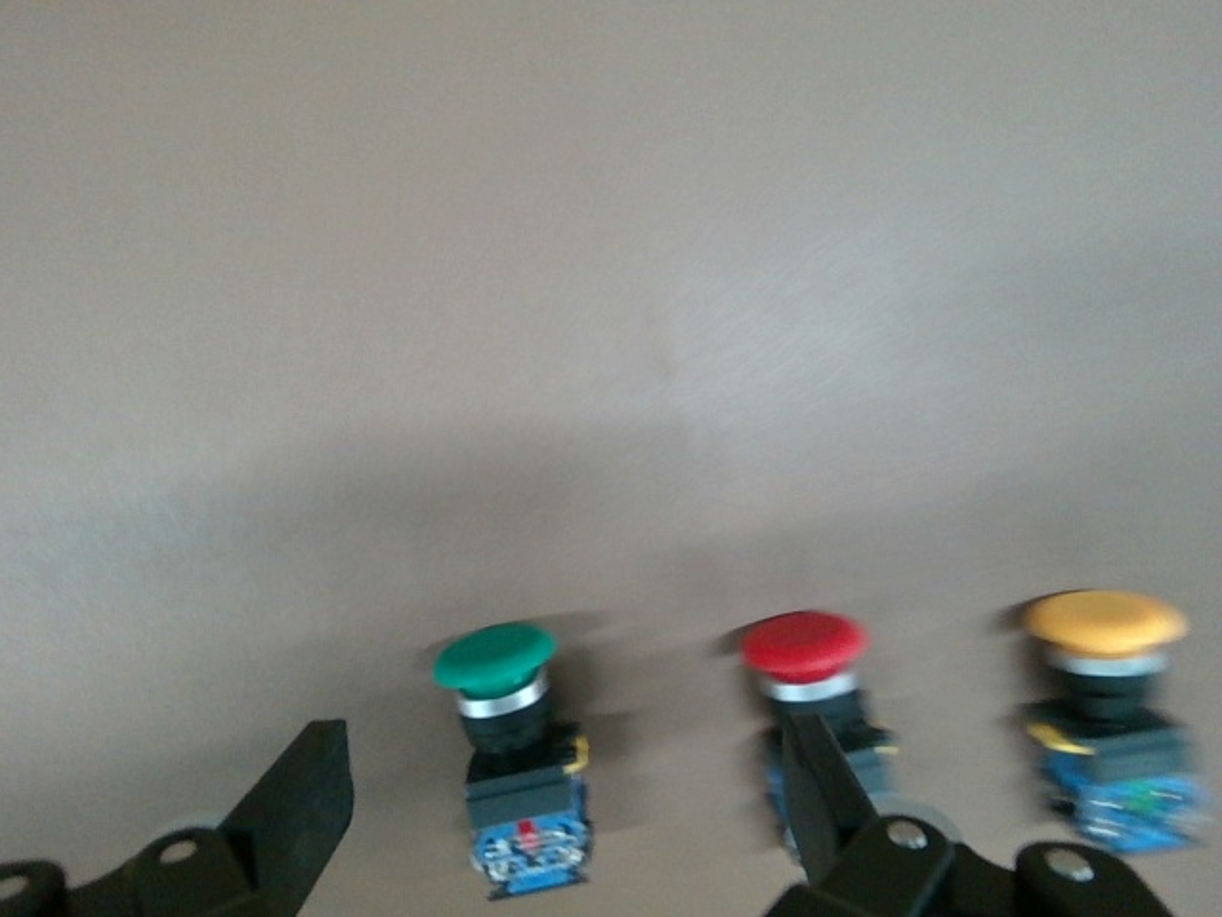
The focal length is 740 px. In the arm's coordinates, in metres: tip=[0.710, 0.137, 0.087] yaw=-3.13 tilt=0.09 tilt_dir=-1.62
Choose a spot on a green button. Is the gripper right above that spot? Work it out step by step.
Green button: at (506, 755)
Spot straight below the gripper: (580, 630)
Offset right in the image: about -0.022 m
Offset up in the image: about -0.035 m
Image right, in the arm's axes = (cos(yaw), sin(yaw)) = (cos(-3.13), sin(-3.13)) = (-1.000, -0.012)
Image up, in the arm's axes = (-sin(yaw), cos(yaw)) = (0.012, -1.000)
Move = offset right * image right + offset up * image up = -0.022 * (-1.000, -0.012) + (-0.035) * (0.012, -1.000) = (0.022, 0.035) m
New position = tip + move = (0.710, 0.137) + (0.022, 0.035) = (0.732, 0.172) m
Length of the move = sqrt(0.022^2 + 0.035^2) = 0.041 m
Lined up (within 0.02 m)? 0.041 >= 0.02, so no
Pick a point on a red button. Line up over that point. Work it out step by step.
Red button: at (804, 644)
Spot straight below the gripper: (580, 630)
Offset right in the image: about 0.071 m
Offset up in the image: about -0.001 m
Image right, in the arm's axes = (cos(yaw), sin(yaw)) = (cos(-3.13), sin(-3.13)) = (-1.000, -0.012)
Image up, in the arm's axes = (-sin(yaw), cos(yaw)) = (0.012, -1.000)
Move = offset right * image right + offset up * image up = 0.071 * (-1.000, -0.012) + (-0.001) * (0.012, -1.000) = (-0.071, 0.000) m
New position = tip + move = (0.710, 0.137) + (-0.071, 0.000) = (0.639, 0.137) m
Length of the move = sqrt((-0.071)^2 + 0.000^2) = 0.071 m
Lined up before moving (within 0.02 m)? 0.071 >= 0.02, so no
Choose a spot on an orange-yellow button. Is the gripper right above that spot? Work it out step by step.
Orange-yellow button: at (1108, 726)
Spot straight below the gripper: (580, 630)
Offset right in the image: about 0.170 m
Offset up in the image: about -0.029 m
Image right, in the arm's axes = (cos(yaw), sin(yaw)) = (cos(-3.13), sin(-3.13)) = (-1.000, -0.012)
Image up, in the arm's axes = (-sin(yaw), cos(yaw)) = (0.012, -1.000)
Move = offset right * image right + offset up * image up = 0.170 * (-1.000, -0.012) + (-0.029) * (0.012, -1.000) = (-0.170, 0.027) m
New position = tip + move = (0.710, 0.137) + (-0.170, 0.027) = (0.540, 0.164) m
Length of the move = sqrt((-0.170)^2 + 0.027^2) = 0.172 m
Lined up (within 0.02 m)? 0.172 >= 0.02, so no
